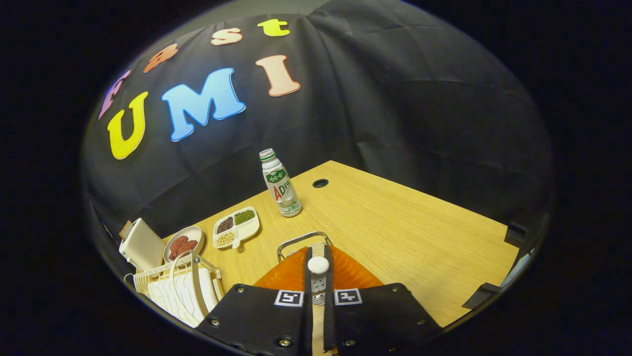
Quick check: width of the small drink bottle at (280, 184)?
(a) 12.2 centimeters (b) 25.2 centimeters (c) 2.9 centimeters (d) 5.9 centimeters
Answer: d
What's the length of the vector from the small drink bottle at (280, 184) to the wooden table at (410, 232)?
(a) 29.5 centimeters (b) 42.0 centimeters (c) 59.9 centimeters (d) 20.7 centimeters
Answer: a
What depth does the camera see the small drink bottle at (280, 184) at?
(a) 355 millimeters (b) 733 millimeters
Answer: a
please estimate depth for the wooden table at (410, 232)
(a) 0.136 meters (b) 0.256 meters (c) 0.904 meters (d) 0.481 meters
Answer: b
